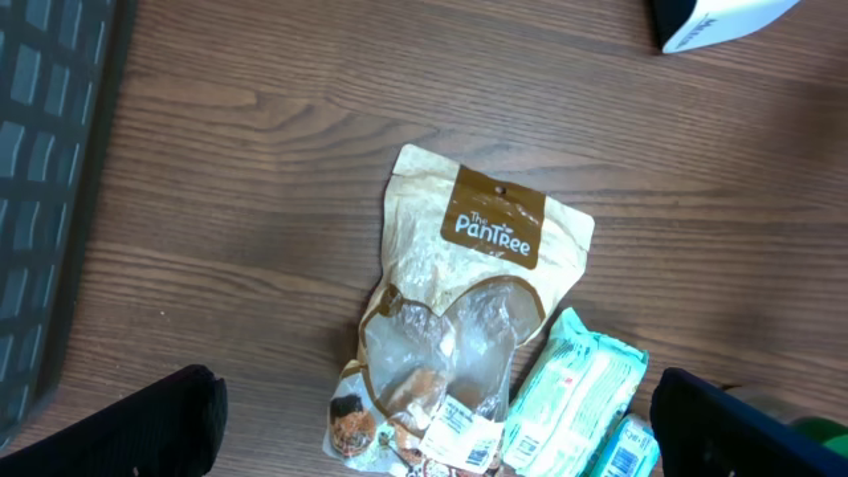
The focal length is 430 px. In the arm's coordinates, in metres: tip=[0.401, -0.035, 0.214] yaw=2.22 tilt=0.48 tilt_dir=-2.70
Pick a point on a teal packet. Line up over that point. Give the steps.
Teal packet: at (578, 390)
Going straight down, the gripper lands at: (393, 293)
Offset right in the image: about 0.130 m
Offset up in the image: about -0.070 m
Image right, in the arm's axes = (cos(yaw), sin(yaw)) = (cos(2.22), sin(2.22)) = (-0.605, 0.797)
Image up, in the arm's axes = (-sin(yaw), cos(yaw)) = (-0.797, -0.605)
Move = offset right * image right + offset up * image up = 0.130 * (-0.605, 0.797) + (-0.070) * (-0.797, -0.605) = (-0.023, 0.146) m
New position = tip + move = (0.401, -0.035) + (-0.023, 0.146) = (0.378, 0.111) m
Length of the move = sqrt((-0.023)^2 + 0.146^2) = 0.148 m
Already lined up (within 0.02 m)? 0.148 >= 0.02, so no
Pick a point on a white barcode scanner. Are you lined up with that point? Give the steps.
White barcode scanner: at (698, 24)
Going straight down, the gripper lands at: (393, 293)
Offset right in the image: about 0.206 m
Offset up in the image: about 0.184 m
Image right, in the arm's axes = (cos(yaw), sin(yaw)) = (cos(2.22), sin(2.22)) = (-0.605, 0.797)
Image up, in the arm's axes = (-sin(yaw), cos(yaw)) = (-0.797, -0.605)
Move = offset right * image right + offset up * image up = 0.206 * (-0.605, 0.797) + 0.184 * (-0.797, -0.605) = (-0.271, 0.053) m
New position = tip + move = (0.401, -0.035) + (-0.271, 0.053) = (0.130, 0.018) m
Length of the move = sqrt((-0.271)^2 + 0.053^2) = 0.276 m
Lined up (within 0.02 m)? 0.276 >= 0.02, so no
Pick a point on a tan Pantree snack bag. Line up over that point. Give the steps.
Tan Pantree snack bag: at (486, 243)
Going straight down, the gripper lands at: (393, 293)
Offset right in the image: about 0.062 m
Offset up in the image: about 0.033 m
Image right, in the arm's axes = (cos(yaw), sin(yaw)) = (cos(2.22), sin(2.22)) = (-0.605, 0.797)
Image up, in the arm's axes = (-sin(yaw), cos(yaw)) = (-0.797, -0.605)
Move = offset right * image right + offset up * image up = 0.062 * (-0.605, 0.797) + 0.033 * (-0.797, -0.605) = (-0.064, 0.029) m
New position = tip + move = (0.401, -0.035) + (-0.064, 0.029) = (0.337, -0.006) m
Length of the move = sqrt((-0.064)^2 + 0.029^2) = 0.070 m
Already lined up (within 0.02 m)? 0.070 >= 0.02, so no
